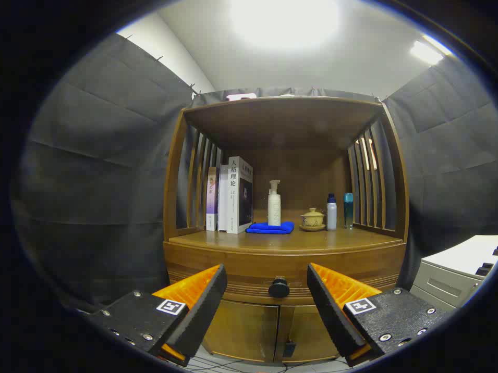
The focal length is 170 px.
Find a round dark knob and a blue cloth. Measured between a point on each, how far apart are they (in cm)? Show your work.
Round dark knob: at (278, 289), depth ~ 24.3 cm
Blue cloth: at (259, 227), depth ~ 51.6 cm
Offset in the image plane ~ 7.7 cm
Depth offset = 51.6 - 24.3 = 27.3 cm
Total distance = sqrt(offset in the image plane**2 + depth offset**2) = sqrt(7.7**2 + 27.3**2) = 28.4 cm
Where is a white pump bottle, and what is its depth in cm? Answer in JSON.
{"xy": [274, 197], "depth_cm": 56.6}
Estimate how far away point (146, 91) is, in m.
0.759
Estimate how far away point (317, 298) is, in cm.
10.0
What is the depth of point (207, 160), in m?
0.546
